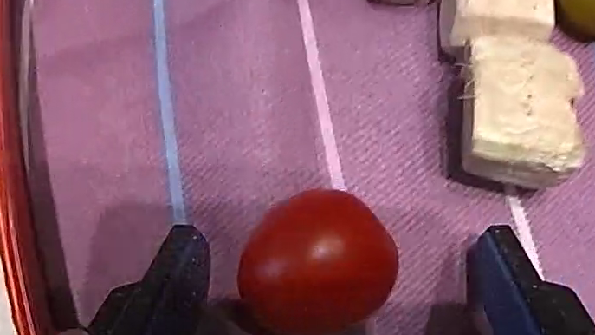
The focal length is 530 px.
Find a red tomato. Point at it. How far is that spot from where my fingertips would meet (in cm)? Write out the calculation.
Where the fingertips would meet: at (342, 233), depth ≈ 13.1 cm
Red tomato: at (318, 265), depth ≈ 9.7 cm
Ahead = object depth − fingertip depth = 9.7 − 13.1 = -3.4 cm
Right of the fingertips ≈ -0.4 cm
Down from the fingertips ≈ -0.3 cm
Straight-line distance = √(ahead² + right² + down²) = √((-3.4)² + (-0.4)² + (-0.3)²) = 3.4 cm
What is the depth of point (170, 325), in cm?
8.9
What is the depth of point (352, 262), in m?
0.099
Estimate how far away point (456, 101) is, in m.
0.139
